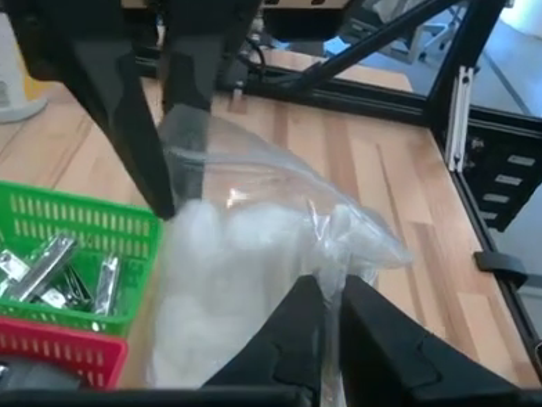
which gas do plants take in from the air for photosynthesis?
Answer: they take in carbon dioxide.
What's the 3D distance the point at (329, 219) to the green basket seen at (15, 240)? Roughly is fine. Don't use digits.
Answer: Thirty-seven centimetres
Say the depth of the green basket seen at (15, 240). Roughly is fine. Don't use digits.
Answer: Forty centimetres
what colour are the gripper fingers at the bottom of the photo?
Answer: they're black.
Does the point at (26, 195) lie farther from the camera than the point at (97, 82)?
Answer: Yes
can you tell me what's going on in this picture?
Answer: a clear plastic bag with something white and fluffy-looking inside is being held by grippers above a wooden tabletop. on the left there are two plastic baskets, and one of them has some shiny silver things in it. behind the table you can see a metal frame and part of a room.
